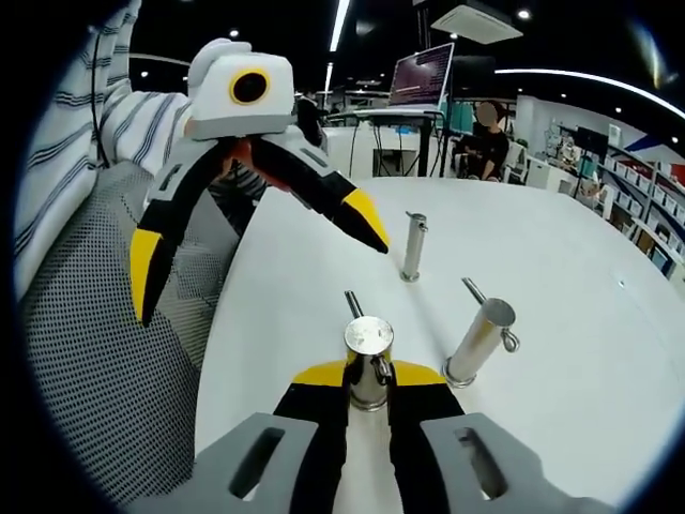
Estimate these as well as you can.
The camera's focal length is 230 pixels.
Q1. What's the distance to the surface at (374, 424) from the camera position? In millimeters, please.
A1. 105 millimeters.

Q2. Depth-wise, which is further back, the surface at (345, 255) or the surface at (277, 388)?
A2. The surface at (345, 255).

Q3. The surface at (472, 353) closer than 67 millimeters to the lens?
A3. No.

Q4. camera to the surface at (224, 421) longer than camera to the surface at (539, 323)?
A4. No.

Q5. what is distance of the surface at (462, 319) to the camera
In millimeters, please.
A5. 169 millimeters.

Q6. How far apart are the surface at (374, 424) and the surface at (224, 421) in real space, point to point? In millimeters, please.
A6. 92 millimeters.

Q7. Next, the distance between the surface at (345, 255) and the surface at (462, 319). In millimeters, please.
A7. 135 millimeters.

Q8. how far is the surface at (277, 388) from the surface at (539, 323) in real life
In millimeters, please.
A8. 224 millimeters.

